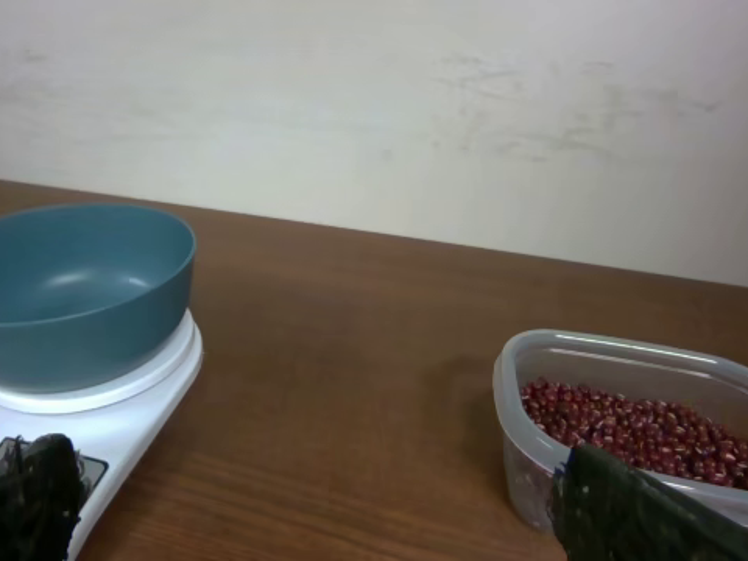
approach-axis distance from the gripper tips to the bowl near [45, 295] ... 27.0 centimeters
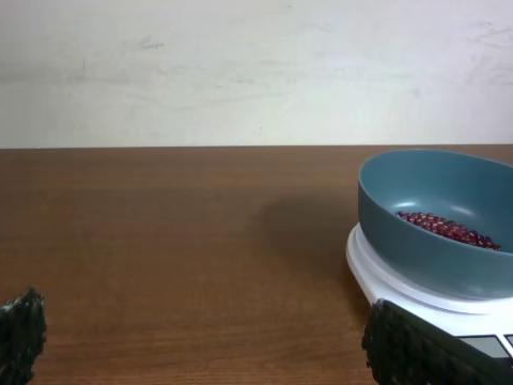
approach-axis distance from the gripper tips to the scale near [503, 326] ... 12.6 centimeters
